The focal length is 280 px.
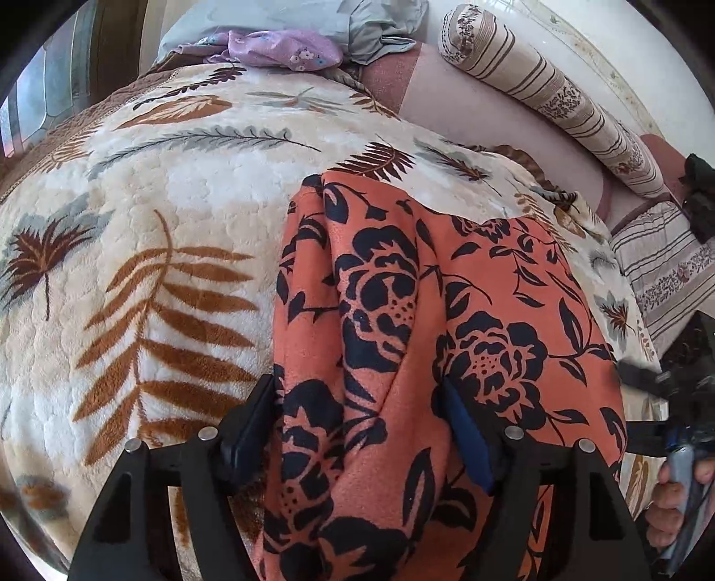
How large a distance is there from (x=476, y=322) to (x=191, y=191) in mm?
205

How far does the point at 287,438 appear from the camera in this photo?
0.254 ft

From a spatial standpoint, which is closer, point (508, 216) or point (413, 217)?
point (413, 217)

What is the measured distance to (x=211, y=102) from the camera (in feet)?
0.85

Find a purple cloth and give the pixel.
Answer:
[286, 46]

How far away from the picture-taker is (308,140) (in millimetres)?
248

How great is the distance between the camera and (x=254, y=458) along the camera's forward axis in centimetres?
7.5

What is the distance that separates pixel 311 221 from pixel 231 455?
0.10m

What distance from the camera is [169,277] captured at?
0.12 m

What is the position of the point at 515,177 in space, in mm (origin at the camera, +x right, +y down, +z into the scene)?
(333, -270, 456)

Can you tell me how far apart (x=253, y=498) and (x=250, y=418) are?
3.7cm

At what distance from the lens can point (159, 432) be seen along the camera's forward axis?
7.8 cm

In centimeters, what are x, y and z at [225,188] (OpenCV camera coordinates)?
(-9.7, -8.8, 17.4)

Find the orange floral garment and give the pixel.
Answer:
(447,313)

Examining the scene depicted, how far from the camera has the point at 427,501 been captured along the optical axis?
0.07 meters

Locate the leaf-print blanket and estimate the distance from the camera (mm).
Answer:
(156, 267), 114 mm

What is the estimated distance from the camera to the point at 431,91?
0.42 metres

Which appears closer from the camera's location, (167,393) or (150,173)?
(167,393)

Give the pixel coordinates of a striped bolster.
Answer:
(549,90)

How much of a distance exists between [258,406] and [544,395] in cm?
13.1
